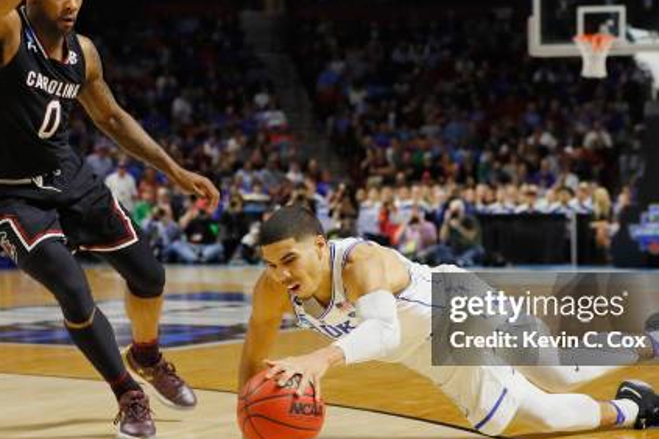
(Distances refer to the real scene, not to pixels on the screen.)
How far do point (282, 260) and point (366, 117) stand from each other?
21134mm

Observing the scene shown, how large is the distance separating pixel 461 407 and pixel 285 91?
73.5 feet

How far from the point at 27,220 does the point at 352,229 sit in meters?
13.9

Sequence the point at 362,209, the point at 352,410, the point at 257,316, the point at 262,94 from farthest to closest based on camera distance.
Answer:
the point at 262,94, the point at 362,209, the point at 352,410, the point at 257,316

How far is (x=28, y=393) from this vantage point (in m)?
6.81

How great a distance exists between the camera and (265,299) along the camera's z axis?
5075 millimetres

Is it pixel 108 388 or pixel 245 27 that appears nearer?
pixel 108 388

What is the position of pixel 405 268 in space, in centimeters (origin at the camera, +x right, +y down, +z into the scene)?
(28, 18, 519)

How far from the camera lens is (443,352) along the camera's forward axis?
203 inches

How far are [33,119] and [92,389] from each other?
5.78 feet

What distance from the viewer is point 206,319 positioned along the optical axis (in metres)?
10.8

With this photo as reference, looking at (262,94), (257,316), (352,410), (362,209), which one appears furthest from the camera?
(262,94)

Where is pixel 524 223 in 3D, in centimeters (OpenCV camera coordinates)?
(254, 5, 1858)

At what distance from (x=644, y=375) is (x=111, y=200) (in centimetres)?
316

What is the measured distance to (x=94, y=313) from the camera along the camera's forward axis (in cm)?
561

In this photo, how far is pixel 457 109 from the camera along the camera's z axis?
25.4m

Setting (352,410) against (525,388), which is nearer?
(525,388)

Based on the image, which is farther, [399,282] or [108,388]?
[108,388]

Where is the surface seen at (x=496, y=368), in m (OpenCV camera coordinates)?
(0.61, 0.54, 5.19)

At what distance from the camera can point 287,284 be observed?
4.62m

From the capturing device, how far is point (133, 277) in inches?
235

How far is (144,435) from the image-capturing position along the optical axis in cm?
539

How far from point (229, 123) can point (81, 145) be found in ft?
10.4
